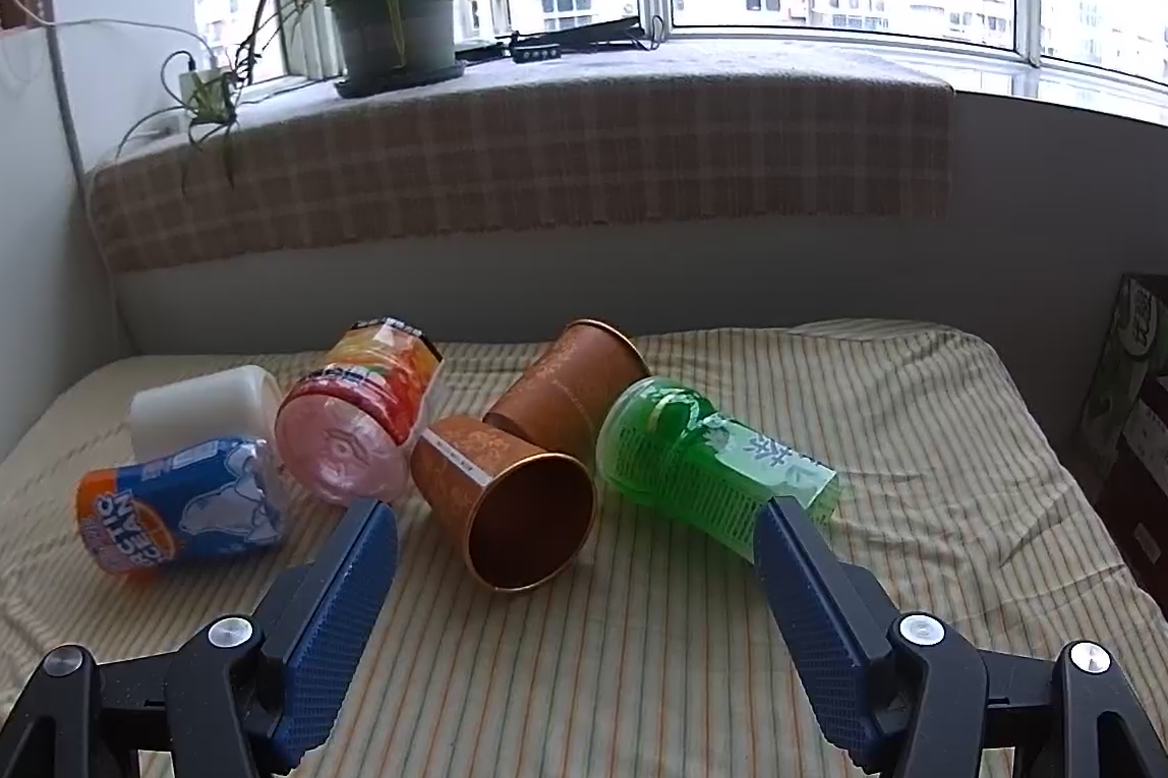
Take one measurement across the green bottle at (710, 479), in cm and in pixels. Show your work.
Physical size: about 5.5 cm
Edge pixels: (684, 524), (743, 424)
Apparent size = sqrt((743 - 684)^2 + (524 - 424)^2) = 116 px
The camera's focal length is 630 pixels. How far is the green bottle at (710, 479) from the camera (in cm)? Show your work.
Distance = focal length * physical size / apparent size = 630 * 5.5 / 116 = 29.9 cm
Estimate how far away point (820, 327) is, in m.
0.461
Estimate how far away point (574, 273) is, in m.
0.572
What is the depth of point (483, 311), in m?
0.595
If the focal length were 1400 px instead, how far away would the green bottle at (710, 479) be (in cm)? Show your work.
Distance = focal length * physical size / apparent size = 1400 * 5.5 / 116 = 66.4 cm
